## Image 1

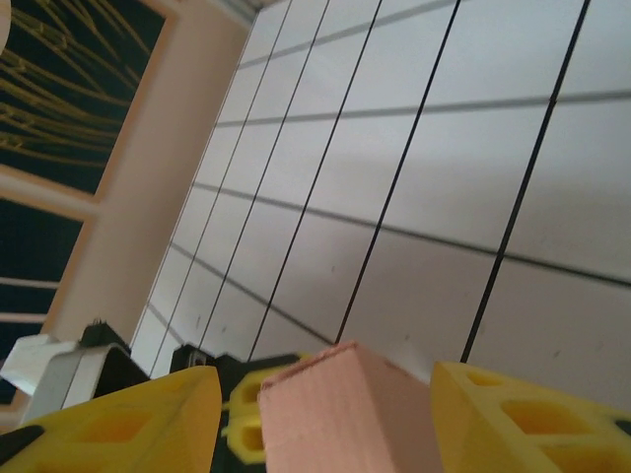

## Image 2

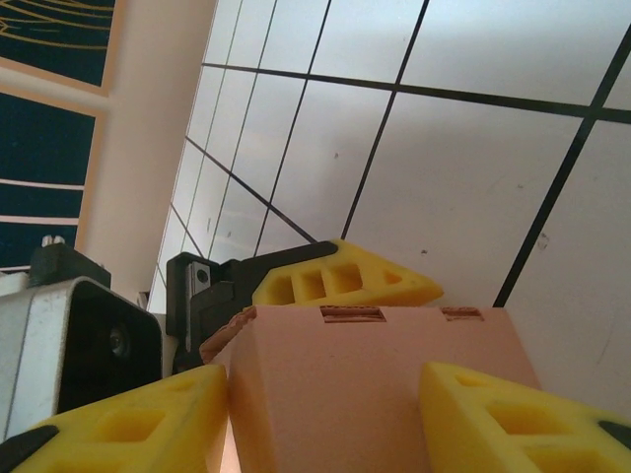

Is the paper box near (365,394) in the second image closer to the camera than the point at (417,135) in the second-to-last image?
Yep
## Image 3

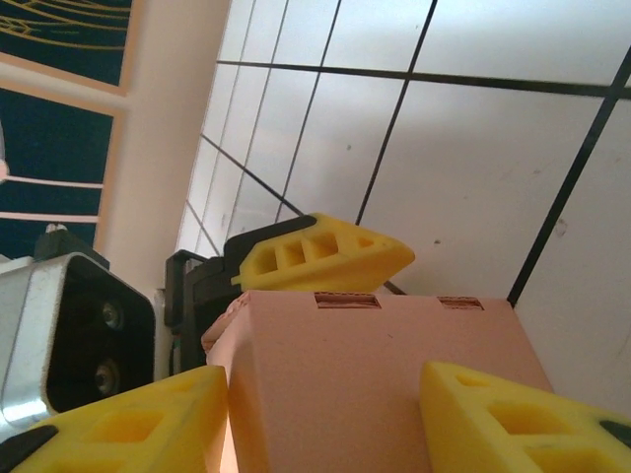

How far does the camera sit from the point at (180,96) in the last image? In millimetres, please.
580
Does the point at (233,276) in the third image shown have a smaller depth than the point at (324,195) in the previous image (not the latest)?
Yep
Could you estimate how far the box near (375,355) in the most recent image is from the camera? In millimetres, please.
97
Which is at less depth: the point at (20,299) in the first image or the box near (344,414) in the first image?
box near (344,414) in the first image
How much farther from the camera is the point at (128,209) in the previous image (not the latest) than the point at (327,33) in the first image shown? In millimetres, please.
165
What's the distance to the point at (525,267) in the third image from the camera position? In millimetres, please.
137
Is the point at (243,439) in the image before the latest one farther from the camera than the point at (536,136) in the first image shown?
Nope
